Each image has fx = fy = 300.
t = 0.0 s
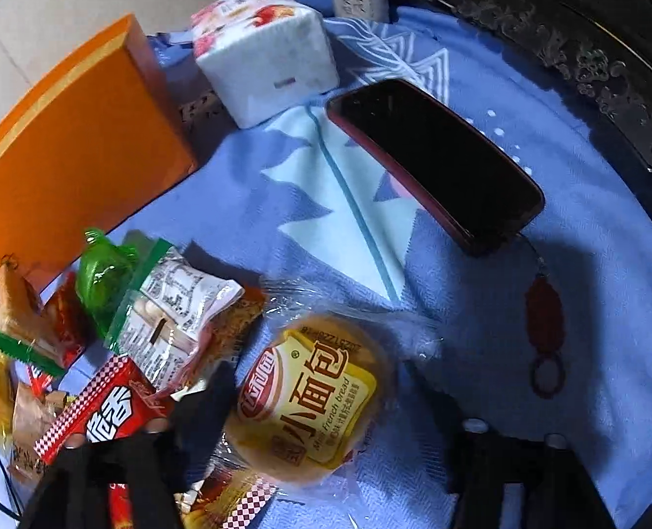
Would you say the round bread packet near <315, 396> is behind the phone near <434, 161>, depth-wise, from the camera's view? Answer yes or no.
No
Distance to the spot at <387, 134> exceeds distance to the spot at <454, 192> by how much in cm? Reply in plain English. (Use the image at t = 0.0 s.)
Roughly 2.5 centimetres.
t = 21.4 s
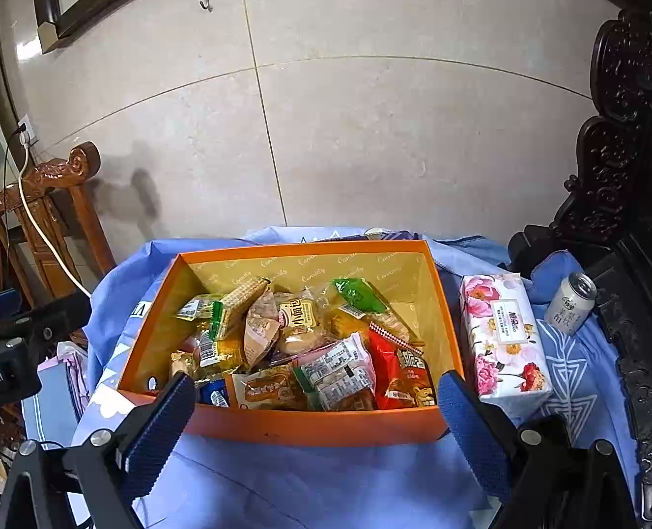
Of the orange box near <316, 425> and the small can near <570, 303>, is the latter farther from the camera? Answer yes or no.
Yes
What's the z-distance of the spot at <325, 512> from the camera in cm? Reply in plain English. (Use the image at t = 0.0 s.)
Close to 10.6 centimetres.
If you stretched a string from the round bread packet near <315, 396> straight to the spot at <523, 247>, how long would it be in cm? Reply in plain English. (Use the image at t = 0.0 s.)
roughly 14.2 centimetres
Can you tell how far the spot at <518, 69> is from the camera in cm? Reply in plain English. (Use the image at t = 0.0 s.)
The depth is 20.4 centimetres.
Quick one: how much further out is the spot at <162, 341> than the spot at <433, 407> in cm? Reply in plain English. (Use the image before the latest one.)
Approximately 3.1 centimetres.
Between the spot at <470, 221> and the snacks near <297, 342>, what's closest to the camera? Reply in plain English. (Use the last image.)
The snacks near <297, 342>.
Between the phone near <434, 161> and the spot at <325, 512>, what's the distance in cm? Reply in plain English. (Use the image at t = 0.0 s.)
roughly 20.4 centimetres
